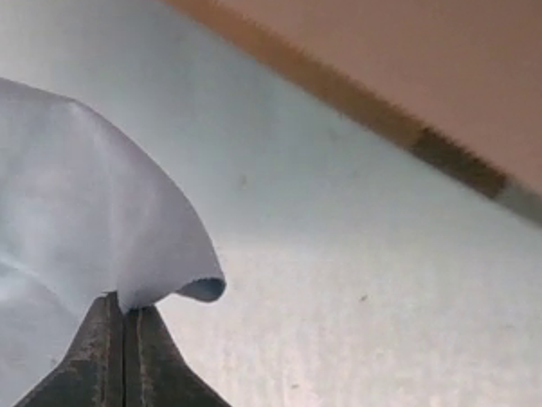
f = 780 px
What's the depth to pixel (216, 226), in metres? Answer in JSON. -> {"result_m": 0.211}
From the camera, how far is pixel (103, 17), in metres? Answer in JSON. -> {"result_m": 0.211}
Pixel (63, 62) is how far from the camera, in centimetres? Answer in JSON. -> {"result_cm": 21.8}
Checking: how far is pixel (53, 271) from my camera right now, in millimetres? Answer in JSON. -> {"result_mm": 144}
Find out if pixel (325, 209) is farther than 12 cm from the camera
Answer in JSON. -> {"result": true}
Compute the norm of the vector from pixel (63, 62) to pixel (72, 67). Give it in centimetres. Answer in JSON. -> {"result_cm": 0.3}
